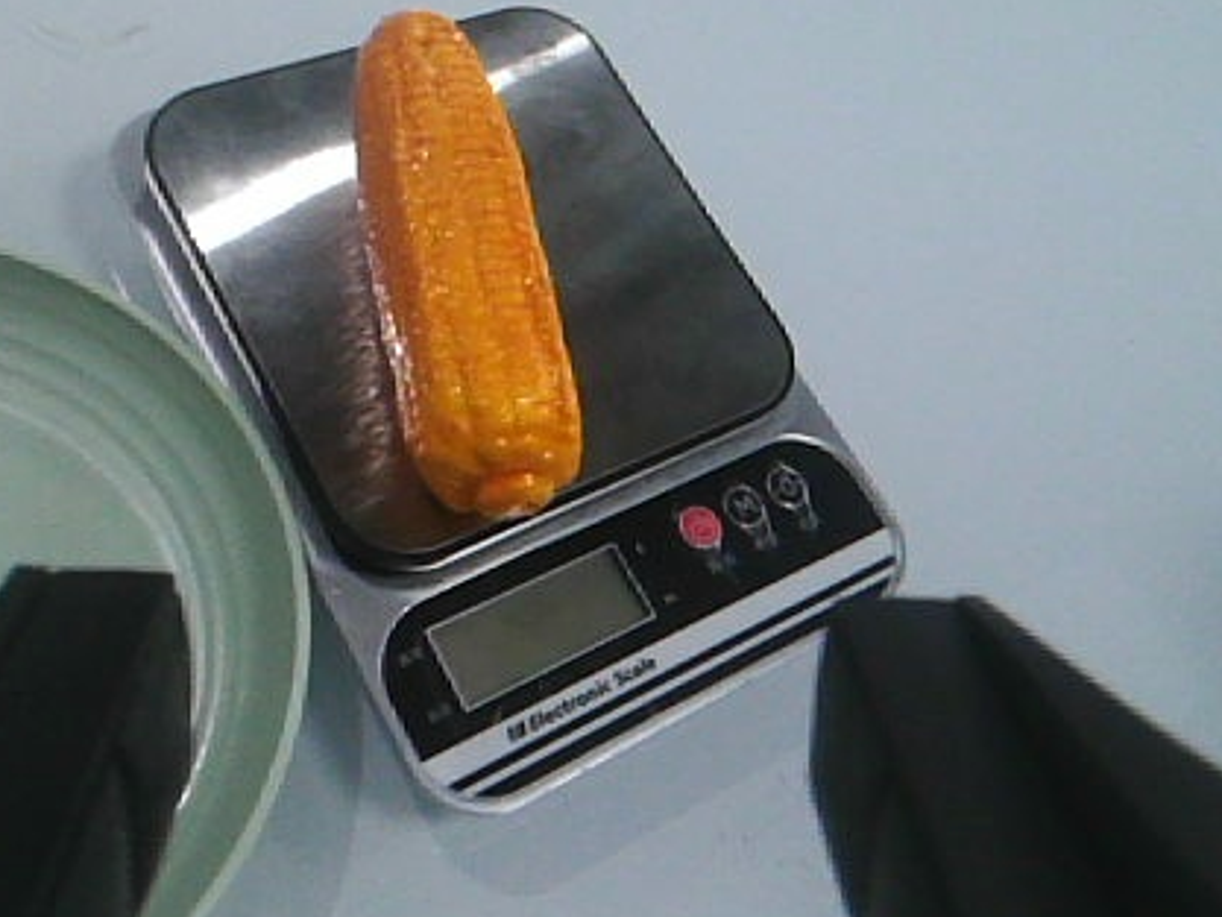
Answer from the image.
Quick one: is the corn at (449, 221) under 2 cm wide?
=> Nope.
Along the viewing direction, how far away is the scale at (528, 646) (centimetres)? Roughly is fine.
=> 34
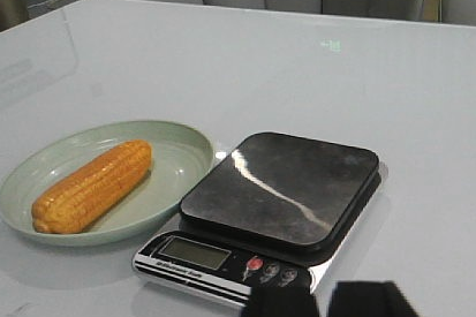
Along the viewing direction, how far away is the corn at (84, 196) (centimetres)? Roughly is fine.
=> 49
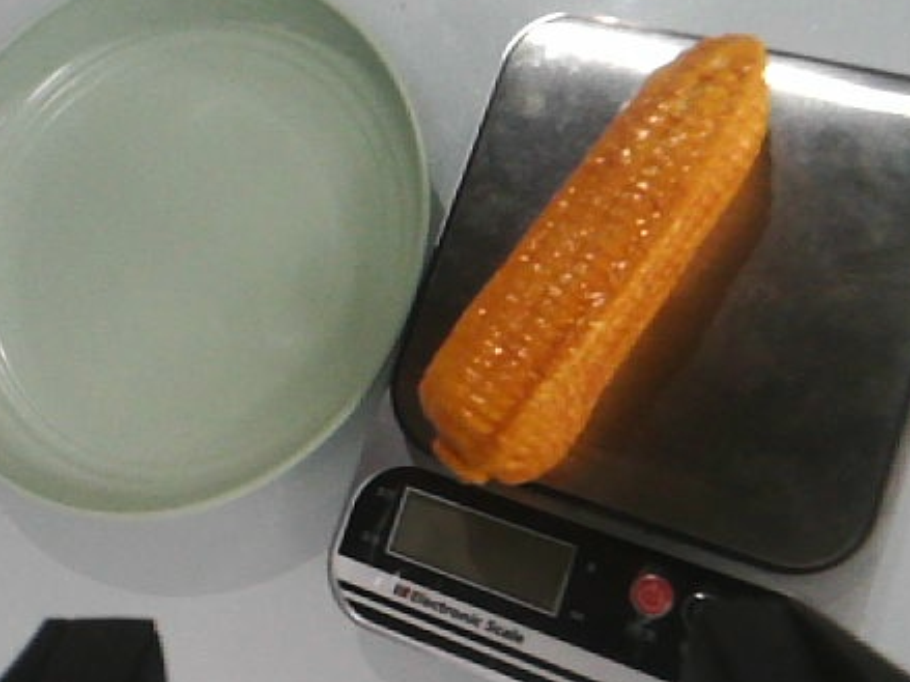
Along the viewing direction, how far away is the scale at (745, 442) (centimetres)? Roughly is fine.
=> 27
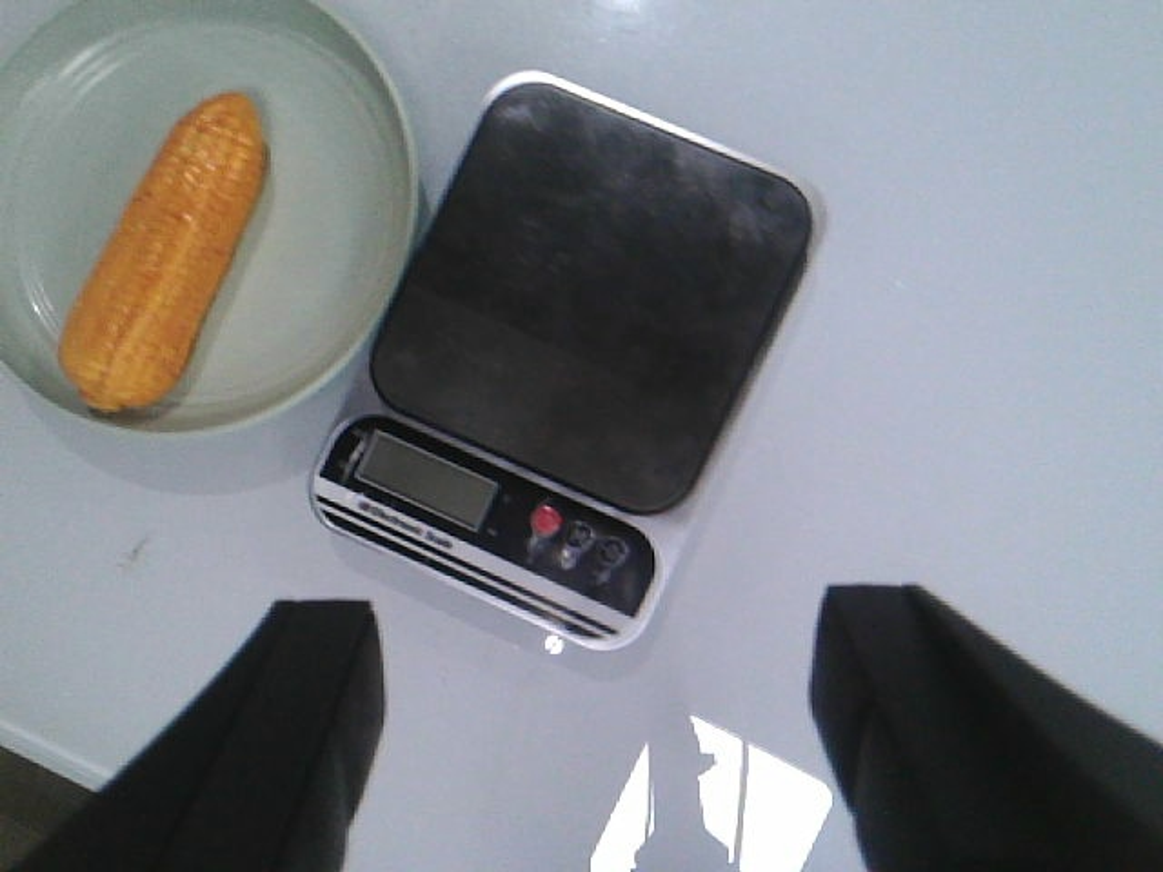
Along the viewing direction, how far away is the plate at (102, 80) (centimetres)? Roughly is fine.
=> 39
